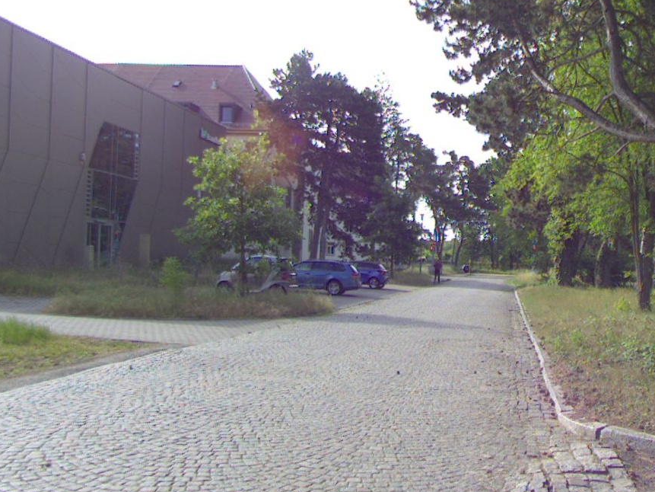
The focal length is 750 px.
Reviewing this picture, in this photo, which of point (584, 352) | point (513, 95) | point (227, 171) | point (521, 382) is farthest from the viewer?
point (227, 171)

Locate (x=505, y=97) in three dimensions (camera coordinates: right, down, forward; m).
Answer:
(3.60, -2.87, 14.78)

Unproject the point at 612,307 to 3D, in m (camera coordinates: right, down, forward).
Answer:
(7.31, 1.51, 18.39)

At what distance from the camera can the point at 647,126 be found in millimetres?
13190

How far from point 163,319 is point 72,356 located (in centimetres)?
574

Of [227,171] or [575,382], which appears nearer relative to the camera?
[575,382]

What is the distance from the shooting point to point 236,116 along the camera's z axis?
68.9m

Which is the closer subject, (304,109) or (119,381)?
(119,381)

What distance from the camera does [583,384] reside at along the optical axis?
7.74 meters

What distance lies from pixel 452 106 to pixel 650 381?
32.5m

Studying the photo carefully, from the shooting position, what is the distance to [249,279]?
77.7 ft

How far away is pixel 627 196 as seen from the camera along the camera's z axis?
792 inches

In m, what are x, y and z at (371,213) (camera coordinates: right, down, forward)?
(3.81, -2.54, 61.78)

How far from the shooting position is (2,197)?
3270 centimetres

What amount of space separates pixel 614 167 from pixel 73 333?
14269 mm

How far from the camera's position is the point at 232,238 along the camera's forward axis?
2238cm

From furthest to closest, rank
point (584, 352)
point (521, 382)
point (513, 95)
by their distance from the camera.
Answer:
point (513, 95) > point (584, 352) > point (521, 382)

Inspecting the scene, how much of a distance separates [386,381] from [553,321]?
7738 mm

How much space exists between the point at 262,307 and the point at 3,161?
17.9m

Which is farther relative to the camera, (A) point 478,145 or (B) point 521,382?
(A) point 478,145

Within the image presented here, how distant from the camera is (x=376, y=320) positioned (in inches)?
677

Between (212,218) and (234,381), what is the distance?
1462cm

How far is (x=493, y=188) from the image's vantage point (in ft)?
154
